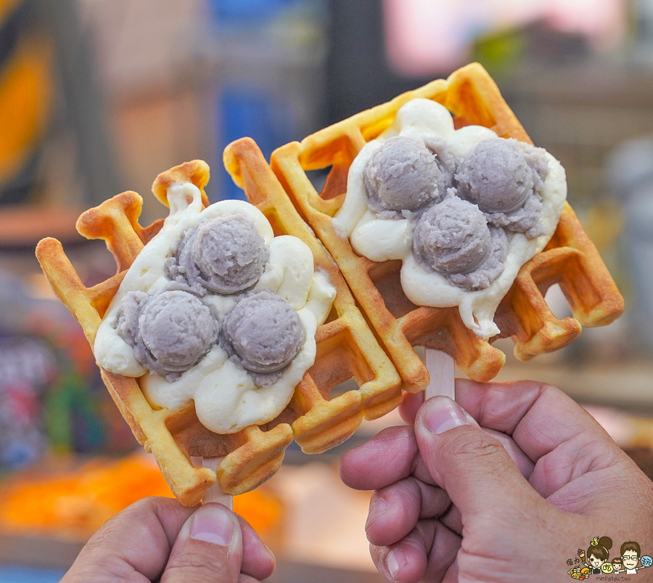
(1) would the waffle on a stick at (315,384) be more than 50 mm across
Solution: Yes
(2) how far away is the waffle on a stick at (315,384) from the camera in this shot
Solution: It's 291 mm away.
